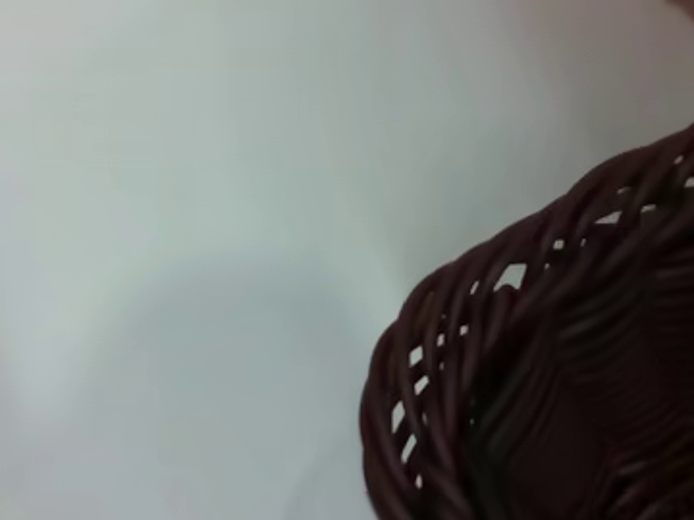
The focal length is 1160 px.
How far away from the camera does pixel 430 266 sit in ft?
0.976

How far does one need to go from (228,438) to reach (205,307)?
34mm

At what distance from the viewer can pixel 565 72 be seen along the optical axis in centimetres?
30.7

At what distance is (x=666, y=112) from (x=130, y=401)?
0.155 meters

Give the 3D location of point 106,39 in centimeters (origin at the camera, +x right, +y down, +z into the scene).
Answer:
(-6.7, -6.2, 32.3)

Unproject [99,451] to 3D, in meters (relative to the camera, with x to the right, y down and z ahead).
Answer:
(-0.063, 0.049, 0.295)

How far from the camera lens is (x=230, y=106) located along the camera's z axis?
0.314 meters

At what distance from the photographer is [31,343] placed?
304mm

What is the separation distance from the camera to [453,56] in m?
0.311

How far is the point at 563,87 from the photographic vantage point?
306 mm

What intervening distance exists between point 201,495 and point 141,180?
0.279ft

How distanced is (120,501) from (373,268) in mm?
86

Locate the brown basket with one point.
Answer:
[629, 409]

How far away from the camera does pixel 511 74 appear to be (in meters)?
0.308

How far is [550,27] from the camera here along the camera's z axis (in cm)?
31.0
